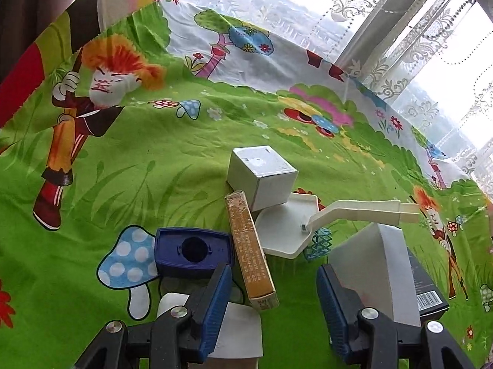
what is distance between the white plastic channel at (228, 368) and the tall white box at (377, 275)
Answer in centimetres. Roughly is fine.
I'd say 12 cm.
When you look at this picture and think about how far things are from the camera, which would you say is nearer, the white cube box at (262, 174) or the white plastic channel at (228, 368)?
That would be the white plastic channel.
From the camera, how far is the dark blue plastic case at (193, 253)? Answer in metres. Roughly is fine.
I'd say 0.13 m.
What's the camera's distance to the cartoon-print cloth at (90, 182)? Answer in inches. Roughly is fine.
Estimated at 6 in.
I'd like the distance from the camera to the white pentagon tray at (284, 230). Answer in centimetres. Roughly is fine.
Its depth is about 18 cm.
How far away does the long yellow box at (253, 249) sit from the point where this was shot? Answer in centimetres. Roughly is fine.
13 cm, roughly.
